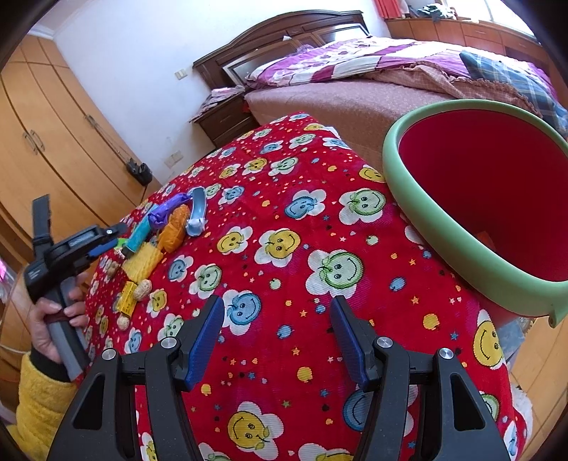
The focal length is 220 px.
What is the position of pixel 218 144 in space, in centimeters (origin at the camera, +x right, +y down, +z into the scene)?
(-49.4, -79.8, 161.1)

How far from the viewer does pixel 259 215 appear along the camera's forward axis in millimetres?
209

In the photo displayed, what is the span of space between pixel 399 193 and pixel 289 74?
1.472m

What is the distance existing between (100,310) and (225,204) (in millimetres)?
288

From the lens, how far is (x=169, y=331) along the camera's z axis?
0.168m

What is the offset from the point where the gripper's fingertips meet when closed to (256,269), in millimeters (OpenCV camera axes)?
(-19, -15, 39)

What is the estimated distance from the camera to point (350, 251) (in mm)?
140

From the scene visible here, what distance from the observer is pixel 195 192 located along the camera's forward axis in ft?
0.882

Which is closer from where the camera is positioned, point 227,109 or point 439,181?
point 439,181

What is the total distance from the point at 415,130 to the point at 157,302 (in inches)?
12.97

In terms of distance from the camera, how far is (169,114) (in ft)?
5.065

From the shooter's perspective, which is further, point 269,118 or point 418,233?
point 269,118

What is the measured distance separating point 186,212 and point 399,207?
226mm

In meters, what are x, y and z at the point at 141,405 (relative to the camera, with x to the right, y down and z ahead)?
(-0.127, 0.150, 0.129)

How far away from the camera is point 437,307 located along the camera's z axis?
90mm

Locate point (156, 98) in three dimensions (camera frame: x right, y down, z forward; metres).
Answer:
(-1.089, -1.271, 1.402)

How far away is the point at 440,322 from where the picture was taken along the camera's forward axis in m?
0.085

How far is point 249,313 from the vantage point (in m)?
0.146

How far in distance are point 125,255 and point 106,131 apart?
1724 millimetres

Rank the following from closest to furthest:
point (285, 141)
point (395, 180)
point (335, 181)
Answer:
point (395, 180) < point (335, 181) < point (285, 141)

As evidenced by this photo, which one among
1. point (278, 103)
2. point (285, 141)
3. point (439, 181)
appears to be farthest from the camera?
point (278, 103)

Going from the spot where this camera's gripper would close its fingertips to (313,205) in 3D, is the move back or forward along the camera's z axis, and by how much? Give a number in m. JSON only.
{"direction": "forward", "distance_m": 0.052}

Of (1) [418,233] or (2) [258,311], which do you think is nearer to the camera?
(1) [418,233]

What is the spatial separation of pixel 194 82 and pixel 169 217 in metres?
1.926

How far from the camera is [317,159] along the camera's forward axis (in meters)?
0.223

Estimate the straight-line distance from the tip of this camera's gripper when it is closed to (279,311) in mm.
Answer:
12

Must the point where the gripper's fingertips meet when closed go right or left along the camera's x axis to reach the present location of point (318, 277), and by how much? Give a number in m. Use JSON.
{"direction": "right", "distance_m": 0.025}
